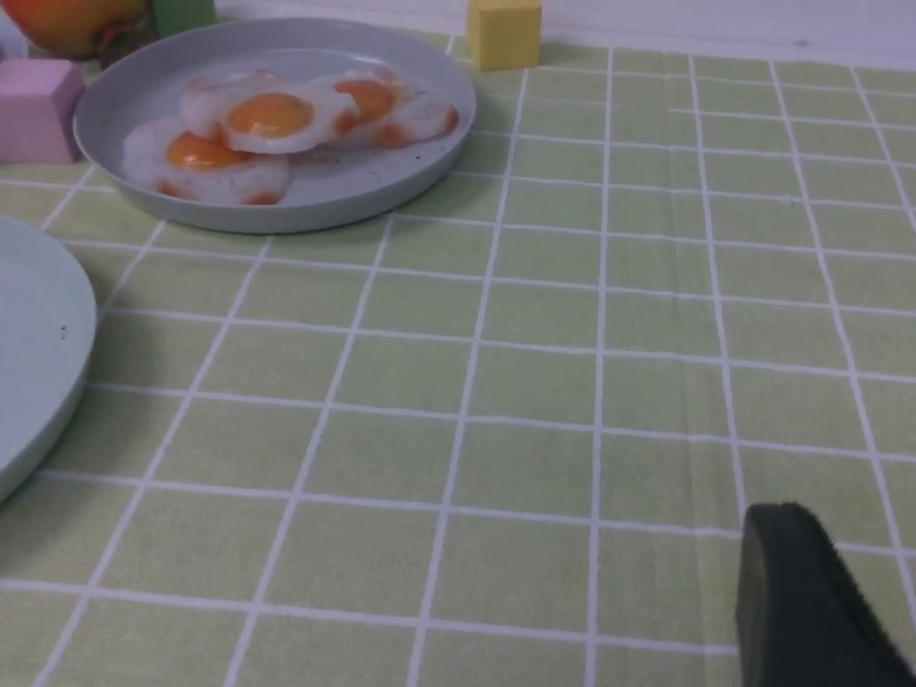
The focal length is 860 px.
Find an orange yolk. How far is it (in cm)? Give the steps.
Pixel: (273, 115)
Opposite edges: (228, 115), (314, 115)
Span in the image = 314 − 228 = 86 px
Real span ≈ 4.0 cm
Distance = focal length × real span / span in the image = 860 × 4.0 / 86 = 40.0 cm
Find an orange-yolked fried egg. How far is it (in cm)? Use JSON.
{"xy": [176, 160], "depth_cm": 39.8}
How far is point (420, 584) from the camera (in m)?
0.256
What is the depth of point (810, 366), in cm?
33.1
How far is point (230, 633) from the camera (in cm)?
24.2
